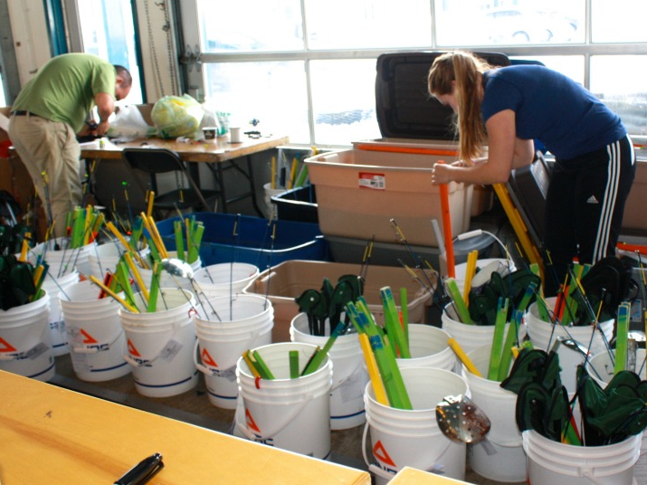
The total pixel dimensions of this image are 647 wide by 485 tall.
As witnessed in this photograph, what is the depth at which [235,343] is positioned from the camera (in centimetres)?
178

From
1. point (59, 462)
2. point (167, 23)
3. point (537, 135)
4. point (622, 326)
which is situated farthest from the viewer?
point (167, 23)

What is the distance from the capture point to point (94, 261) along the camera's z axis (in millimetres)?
2441

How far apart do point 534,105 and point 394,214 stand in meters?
0.71

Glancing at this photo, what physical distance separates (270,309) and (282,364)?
252 mm

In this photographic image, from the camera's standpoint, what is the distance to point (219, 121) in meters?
4.41

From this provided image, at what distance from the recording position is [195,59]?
4644 millimetres

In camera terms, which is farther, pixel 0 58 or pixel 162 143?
pixel 0 58

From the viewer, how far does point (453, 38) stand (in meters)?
3.72

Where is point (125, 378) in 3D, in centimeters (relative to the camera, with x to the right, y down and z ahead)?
(-60, 41, 208)

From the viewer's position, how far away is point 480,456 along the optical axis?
4.84 feet

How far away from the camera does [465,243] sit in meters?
2.41

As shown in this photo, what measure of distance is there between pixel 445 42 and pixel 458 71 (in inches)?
67.6

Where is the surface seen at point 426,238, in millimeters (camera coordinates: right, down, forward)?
(380, -15, 2526)

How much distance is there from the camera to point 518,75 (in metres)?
2.04

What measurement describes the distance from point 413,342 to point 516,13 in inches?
95.3

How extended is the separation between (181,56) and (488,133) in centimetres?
311

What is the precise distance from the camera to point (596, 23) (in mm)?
3348

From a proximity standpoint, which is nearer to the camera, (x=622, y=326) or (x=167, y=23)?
(x=622, y=326)

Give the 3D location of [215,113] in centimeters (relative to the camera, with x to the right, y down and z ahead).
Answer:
(-69, -83, 440)

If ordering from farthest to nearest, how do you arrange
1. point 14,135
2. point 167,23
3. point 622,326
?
1. point 167,23
2. point 14,135
3. point 622,326

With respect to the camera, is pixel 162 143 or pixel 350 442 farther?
pixel 162 143

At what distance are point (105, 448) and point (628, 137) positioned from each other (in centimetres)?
183
